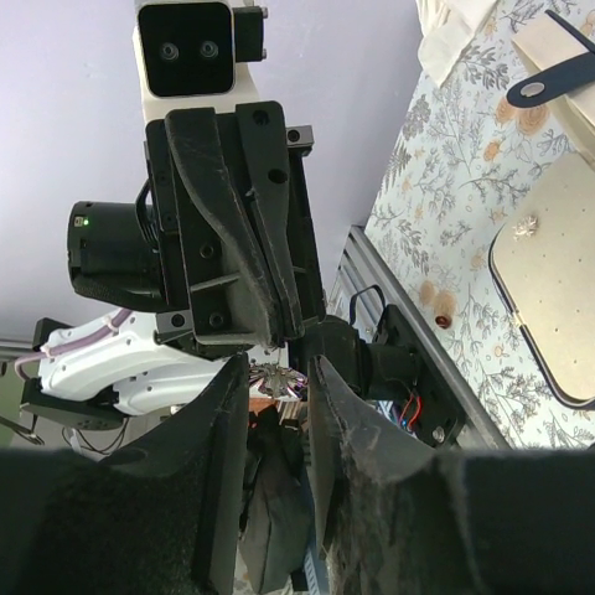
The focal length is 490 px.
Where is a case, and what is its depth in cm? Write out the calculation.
Location: (588, 238)
Endpoints: (581, 36), (581, 408)
Size in pixels = 408 − 36 = 372 px
Real size ≈ 21.1 cm
Distance from the camera = focal length × real size ÷ size in pixels = 490 × 21.1 ÷ 372 = 27.8 cm
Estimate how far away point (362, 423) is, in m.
0.091
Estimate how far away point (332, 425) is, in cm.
9.0
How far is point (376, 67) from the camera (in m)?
0.653
